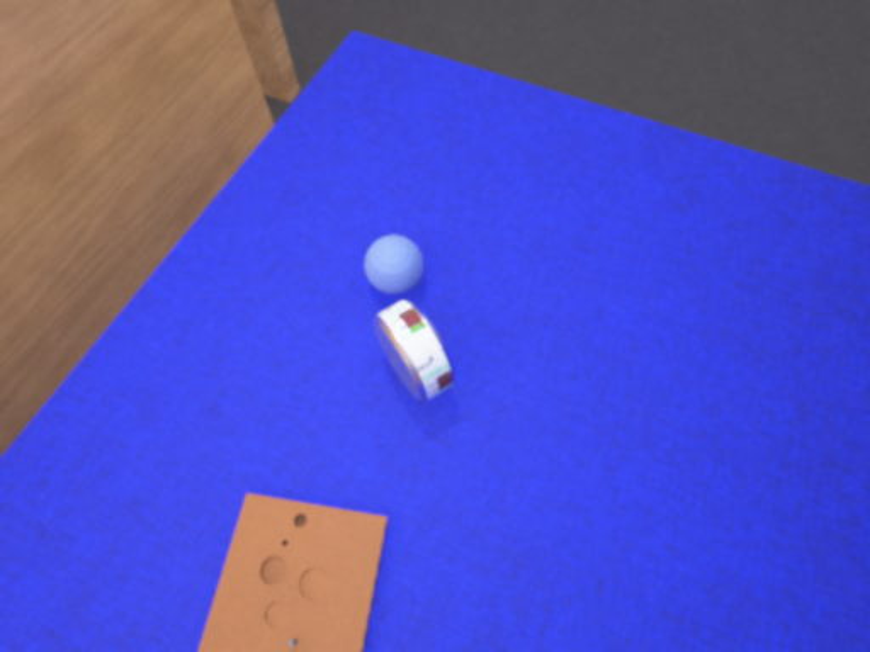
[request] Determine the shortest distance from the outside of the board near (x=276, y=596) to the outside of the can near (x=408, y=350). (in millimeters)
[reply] around 97 millimetres
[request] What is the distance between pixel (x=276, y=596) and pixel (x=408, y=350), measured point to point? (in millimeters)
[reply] around 212 millimetres
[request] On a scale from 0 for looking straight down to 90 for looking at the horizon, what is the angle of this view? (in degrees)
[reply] around 26°
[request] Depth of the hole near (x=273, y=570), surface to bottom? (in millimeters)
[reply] around 5 millimetres
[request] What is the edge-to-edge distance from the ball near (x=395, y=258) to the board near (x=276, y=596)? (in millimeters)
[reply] around 199 millimetres
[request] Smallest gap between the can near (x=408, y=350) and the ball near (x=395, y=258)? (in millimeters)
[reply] around 28 millimetres
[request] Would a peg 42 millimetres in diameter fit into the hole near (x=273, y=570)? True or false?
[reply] false
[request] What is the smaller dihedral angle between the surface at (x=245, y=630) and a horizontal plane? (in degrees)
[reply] around 0°
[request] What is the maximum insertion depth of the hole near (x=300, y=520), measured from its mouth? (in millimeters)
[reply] around 9 millimetres
